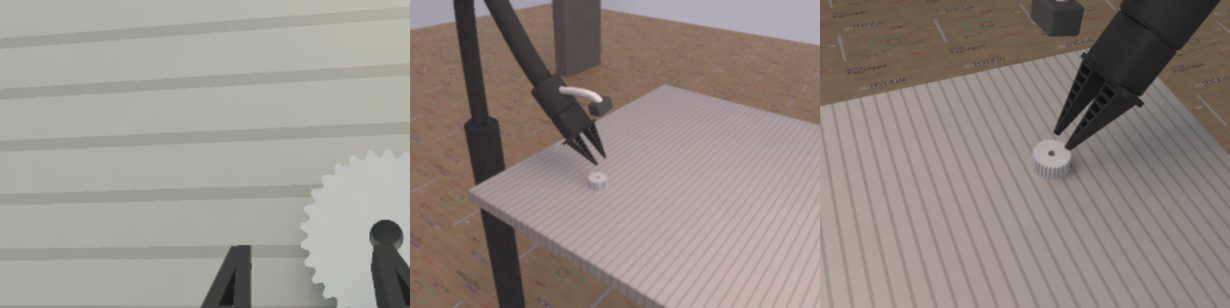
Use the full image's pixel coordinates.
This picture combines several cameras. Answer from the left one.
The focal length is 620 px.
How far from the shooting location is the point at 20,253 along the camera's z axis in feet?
0.66

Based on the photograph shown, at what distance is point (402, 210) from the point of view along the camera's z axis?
0.15m

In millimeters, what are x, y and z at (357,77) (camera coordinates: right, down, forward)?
(44, -22, 172)

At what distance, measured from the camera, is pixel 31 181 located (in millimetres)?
200

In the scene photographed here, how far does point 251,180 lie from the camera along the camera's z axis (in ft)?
0.59

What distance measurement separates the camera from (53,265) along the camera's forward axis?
196 millimetres

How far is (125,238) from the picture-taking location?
19.0 cm

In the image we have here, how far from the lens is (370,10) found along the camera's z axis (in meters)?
0.17

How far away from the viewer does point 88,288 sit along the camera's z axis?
0.632 feet

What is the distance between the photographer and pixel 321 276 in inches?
6.02
